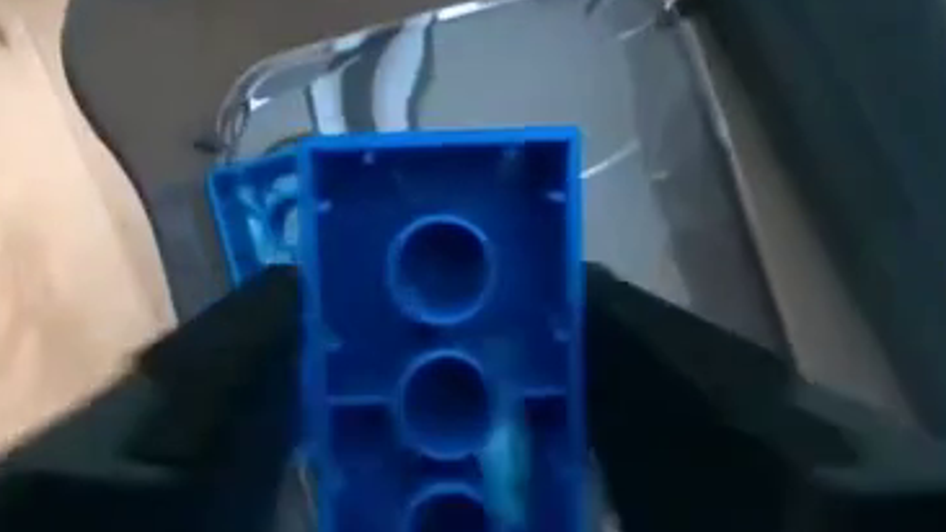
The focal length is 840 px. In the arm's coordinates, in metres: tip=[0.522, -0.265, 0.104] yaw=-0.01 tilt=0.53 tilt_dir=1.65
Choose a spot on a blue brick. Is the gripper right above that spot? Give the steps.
Blue brick: at (438, 360)
Spot straight below the gripper: (449, 293)
Offset right in the image ≈ -0.002 m
Offset up in the image ≈ -0.008 m
Image right, in the arm's axes = (cos(yaw), sin(yaw)) = (cos(-0.01), sin(-0.01)) = (1.000, -0.010)
Image up, in the arm's axes = (-sin(yaw), cos(yaw)) = (0.010, 1.000)
Move = offset right × image right + offset up × image up = -0.002 × (1.000, -0.010) + (-0.008) × (0.010, 1.000) = (-0.002, -0.008) m
Goal = tip + move = (0.522, -0.265) + (-0.002, -0.008) = (0.520, -0.273) m
Distance to move = √((-0.002)² + (-0.008)²) = 0.008 m
Lined up (within 0.02 m)? 0.008 < 0.02, so yes
